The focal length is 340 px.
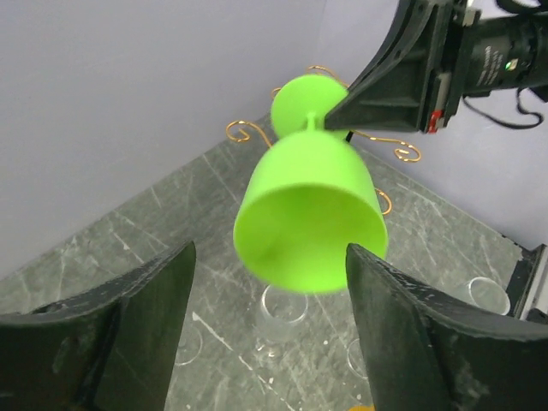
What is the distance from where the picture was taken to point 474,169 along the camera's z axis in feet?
2.555

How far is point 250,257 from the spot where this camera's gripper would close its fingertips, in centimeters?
4.5

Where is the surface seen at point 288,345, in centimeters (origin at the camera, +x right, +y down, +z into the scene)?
(2.7, 23.2, 56.4)

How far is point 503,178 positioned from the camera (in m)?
0.749

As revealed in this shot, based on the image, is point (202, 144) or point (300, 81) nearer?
point (300, 81)

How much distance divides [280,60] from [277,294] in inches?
24.01

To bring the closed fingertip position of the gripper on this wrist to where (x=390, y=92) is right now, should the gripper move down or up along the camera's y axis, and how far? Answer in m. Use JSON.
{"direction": "up", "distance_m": 0.114}

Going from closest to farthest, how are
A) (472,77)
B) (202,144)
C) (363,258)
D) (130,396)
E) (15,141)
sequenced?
1. (130,396)
2. (363,258)
3. (472,77)
4. (15,141)
5. (202,144)

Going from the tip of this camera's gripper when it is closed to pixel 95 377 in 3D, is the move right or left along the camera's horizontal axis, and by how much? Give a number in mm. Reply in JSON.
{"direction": "left", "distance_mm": 39}

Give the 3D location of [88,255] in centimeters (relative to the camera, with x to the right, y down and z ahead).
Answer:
(-34.1, 8.9, 61.6)

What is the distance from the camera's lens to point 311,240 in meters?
0.203

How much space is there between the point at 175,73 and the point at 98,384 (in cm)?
62.1

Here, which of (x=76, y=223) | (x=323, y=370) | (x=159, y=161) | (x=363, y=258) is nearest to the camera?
(x=363, y=258)

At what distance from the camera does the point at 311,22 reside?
803mm

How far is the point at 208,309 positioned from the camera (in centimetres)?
58.4

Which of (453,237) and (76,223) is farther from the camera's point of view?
(453,237)

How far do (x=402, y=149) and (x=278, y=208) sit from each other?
2.521 ft

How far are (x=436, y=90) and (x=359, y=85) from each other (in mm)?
60

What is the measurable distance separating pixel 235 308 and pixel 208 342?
0.073m

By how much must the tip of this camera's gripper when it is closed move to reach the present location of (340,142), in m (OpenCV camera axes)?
(0.040, -0.059, 0.058)

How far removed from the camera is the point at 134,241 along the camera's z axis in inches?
25.41

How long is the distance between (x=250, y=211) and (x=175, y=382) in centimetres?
44.3

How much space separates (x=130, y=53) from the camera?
1.688ft

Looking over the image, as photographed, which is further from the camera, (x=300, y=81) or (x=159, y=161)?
(x=159, y=161)

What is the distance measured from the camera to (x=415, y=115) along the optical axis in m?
0.280

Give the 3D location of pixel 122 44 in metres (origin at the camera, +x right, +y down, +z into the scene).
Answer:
(-0.225, -0.243, 0.496)

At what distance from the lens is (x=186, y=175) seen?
764 mm
